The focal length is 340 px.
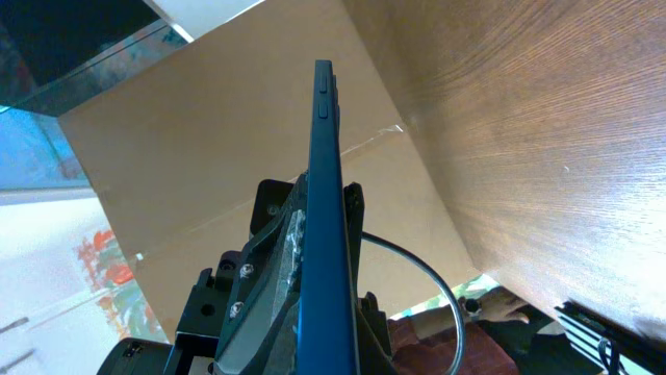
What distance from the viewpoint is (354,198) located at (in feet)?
0.407

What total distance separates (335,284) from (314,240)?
0.013 meters

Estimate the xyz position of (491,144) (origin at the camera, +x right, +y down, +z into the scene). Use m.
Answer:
(0.212, -0.056, 0.442)

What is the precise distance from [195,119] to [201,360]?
75.3 cm

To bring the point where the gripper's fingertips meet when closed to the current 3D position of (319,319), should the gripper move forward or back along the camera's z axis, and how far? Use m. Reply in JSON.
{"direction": "back", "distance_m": 0.032}

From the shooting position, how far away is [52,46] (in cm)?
127.3

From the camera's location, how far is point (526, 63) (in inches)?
12.09

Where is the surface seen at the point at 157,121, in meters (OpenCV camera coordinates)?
(-0.420, -0.160, 0.819)

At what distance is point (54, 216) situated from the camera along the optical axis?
1482 mm

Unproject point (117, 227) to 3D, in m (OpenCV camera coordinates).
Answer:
(-0.536, 0.102, 0.844)

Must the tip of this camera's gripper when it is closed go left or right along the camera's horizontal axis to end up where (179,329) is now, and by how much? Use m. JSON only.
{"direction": "left", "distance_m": 0.071}

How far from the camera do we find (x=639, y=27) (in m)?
0.202

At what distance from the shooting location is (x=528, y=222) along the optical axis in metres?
0.451

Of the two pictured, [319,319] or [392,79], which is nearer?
[319,319]

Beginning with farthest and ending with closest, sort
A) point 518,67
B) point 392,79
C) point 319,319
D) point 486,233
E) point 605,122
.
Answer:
point 392,79
point 486,233
point 518,67
point 605,122
point 319,319

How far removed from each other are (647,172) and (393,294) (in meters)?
0.650

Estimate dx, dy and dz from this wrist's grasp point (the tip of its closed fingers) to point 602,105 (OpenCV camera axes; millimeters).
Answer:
(205, -96, 157)

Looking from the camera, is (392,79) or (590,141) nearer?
(590,141)

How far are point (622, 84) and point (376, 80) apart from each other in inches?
23.66

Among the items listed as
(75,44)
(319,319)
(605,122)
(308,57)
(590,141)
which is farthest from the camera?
(75,44)

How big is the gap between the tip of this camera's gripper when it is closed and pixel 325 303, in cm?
3.2

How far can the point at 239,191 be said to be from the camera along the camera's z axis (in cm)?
81.6

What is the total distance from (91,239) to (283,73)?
4.147 feet

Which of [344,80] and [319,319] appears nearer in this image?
[319,319]

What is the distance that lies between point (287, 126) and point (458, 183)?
0.404 metres

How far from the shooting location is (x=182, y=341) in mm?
158

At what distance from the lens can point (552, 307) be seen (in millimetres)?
505
